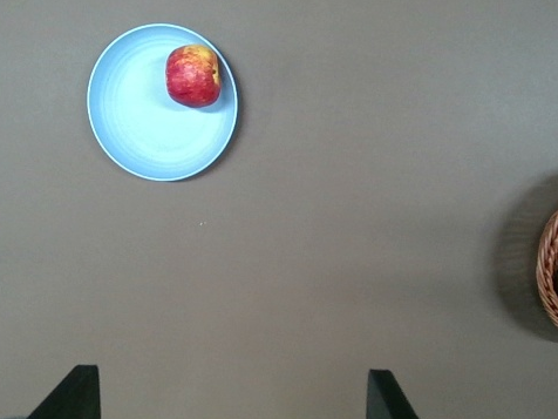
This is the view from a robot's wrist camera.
I want to know how far the spot at pixel (286, 62) is from the camera.
Answer: 60.2 centimeters
What's the distance to the spot at pixel (461, 268) from the camera position?
Answer: 63.6 centimeters
Kindly provide the distance between the spot at pixel (430, 370) and the spot at pixel (489, 52).
Answer: 44.2 centimeters
how far away is the spot at pixel (489, 52) from the camera in this shot
Answer: 59.4 centimeters
how far away is the spot at pixel (260, 387) from the spot at pixel (286, 62)
Answer: 46.5 centimeters
How far back from the lens is the spot at pixel (260, 387)?
Answer: 67.0 centimeters
So how far away from us is the spot at pixel (430, 370) in this picture?
Answer: 65.9 centimeters
Estimate the distance between the camera and the spot at pixel (437, 316).
Answer: 64.7 centimeters
